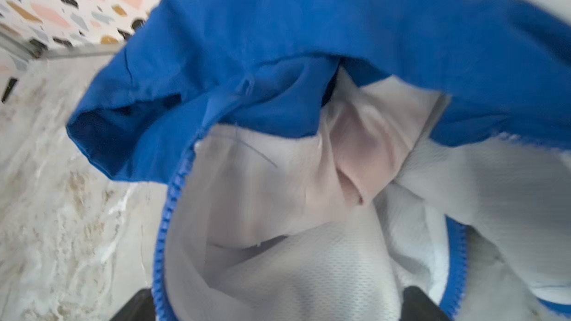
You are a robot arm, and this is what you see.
Compared with the jaws, is the zipper teeth seen at x=508, y=137 on the left or the right? Answer: Right.
Which vertical adjustment, up or down in the camera picture, aims the jaws straight at the zipper teeth seen at x=508, y=137? Answer: Up.
how much further forward from the fingertips to the zipper teeth seen at x=508, y=137 Answer: Approximately 4.1 cm.
